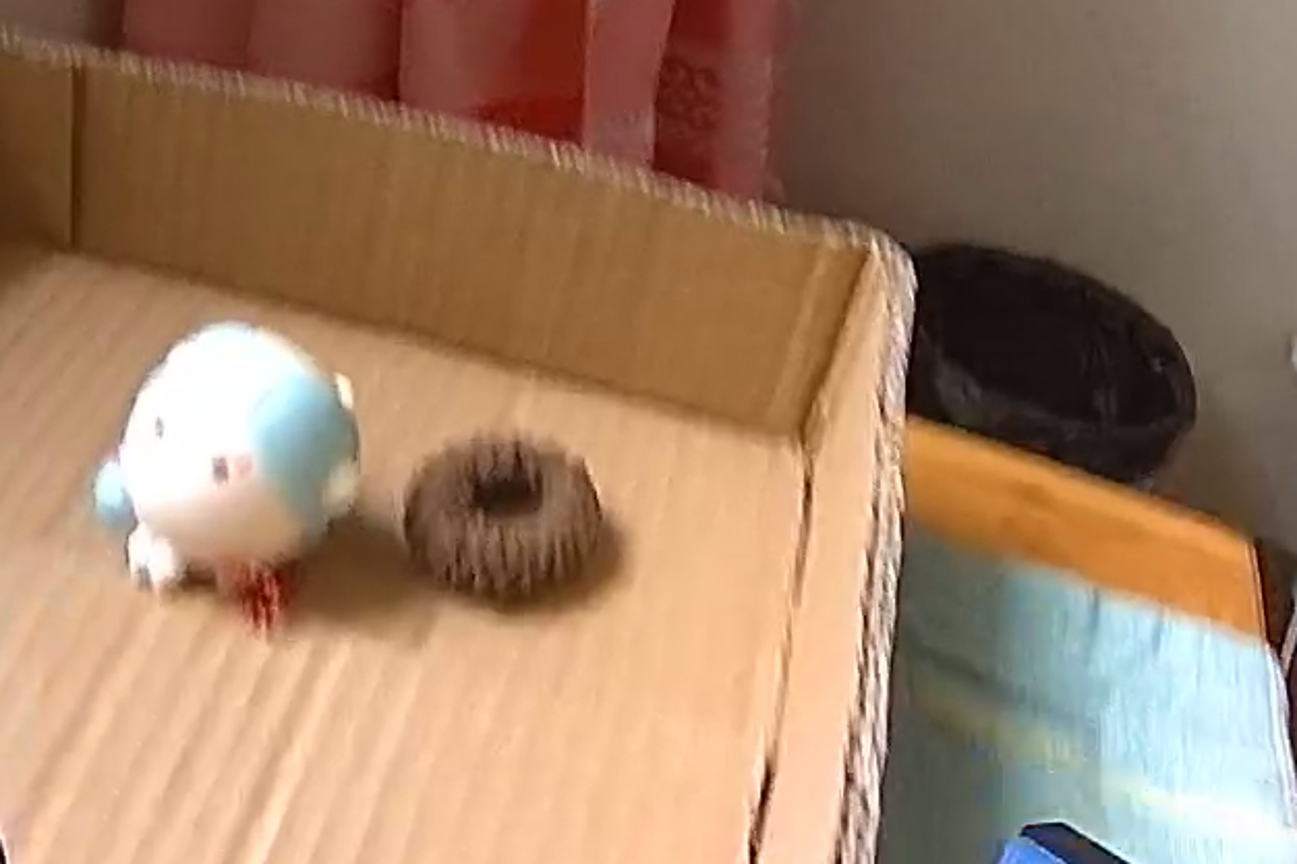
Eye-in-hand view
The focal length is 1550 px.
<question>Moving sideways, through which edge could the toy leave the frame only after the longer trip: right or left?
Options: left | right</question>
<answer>right</answer>
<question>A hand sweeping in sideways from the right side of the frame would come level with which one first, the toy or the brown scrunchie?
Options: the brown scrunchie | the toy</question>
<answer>the brown scrunchie</answer>
